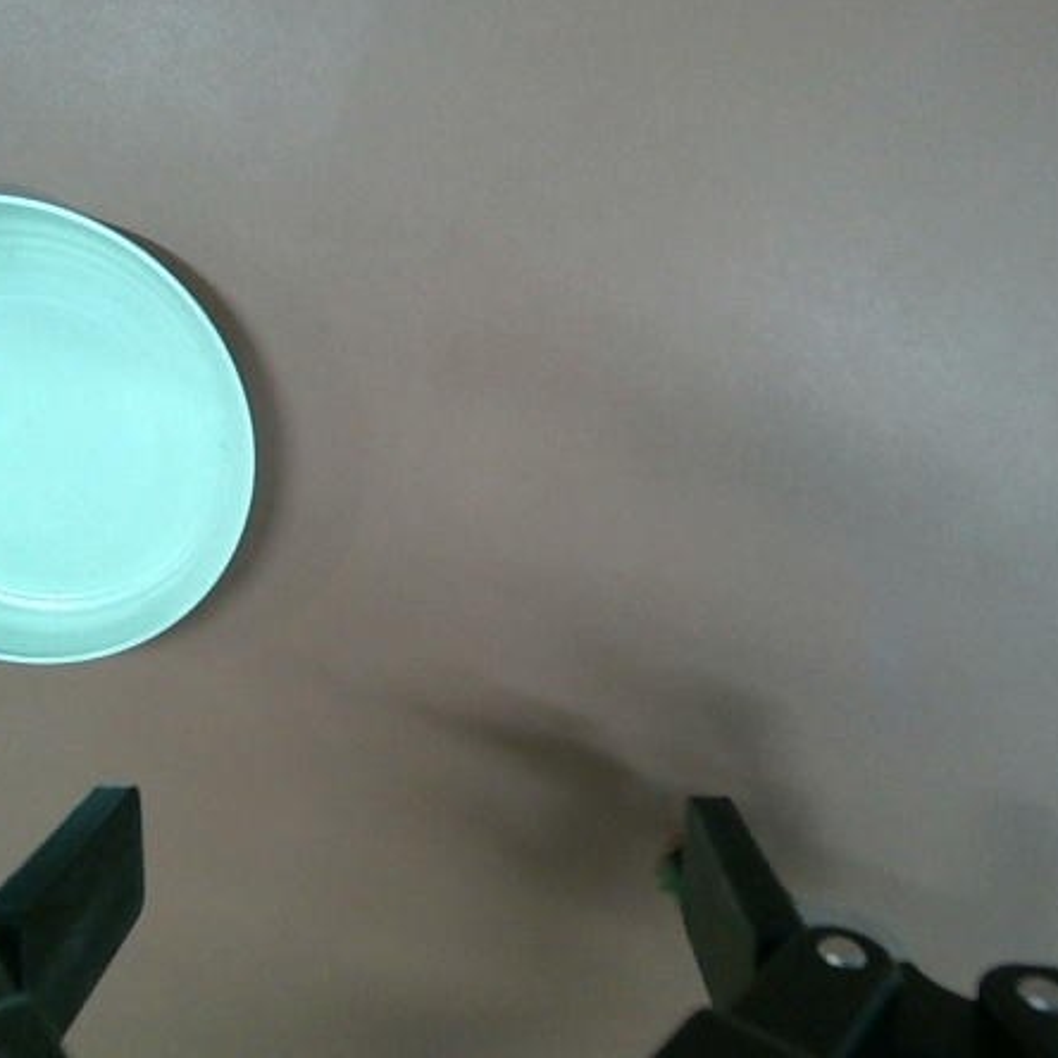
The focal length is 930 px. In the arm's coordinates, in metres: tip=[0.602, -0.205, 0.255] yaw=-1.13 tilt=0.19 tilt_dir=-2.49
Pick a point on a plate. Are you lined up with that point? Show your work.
Plate: pixel (10, 427)
Where the gripper would land: (424, 479)
Offset right in the picture ~ -0.178 m
Offset up in the picture ~ 0.028 m
Picture right, in the arm's axes = (cos(yaw), sin(yaw)) = (cos(-1.13), sin(-1.13)) = (0.427, -0.904)
Picture up, in the arm's axes = (-sin(yaw), cos(yaw)) = (0.904, 0.427)
Move = offset right * picture right + offset up * picture up = -0.178 * (0.427, -0.904) + 0.028 * (0.904, 0.427) = (-0.051, 0.173) m
Target = tip + move = (0.602, -0.205) + (-0.051, 0.173) = (0.551, -0.032) m
Distance to move = sqrt((-0.051)**2 + 0.173**2) = 0.180 m
Lined up (within 0.02 m)? 0.180 >= 0.02, so no
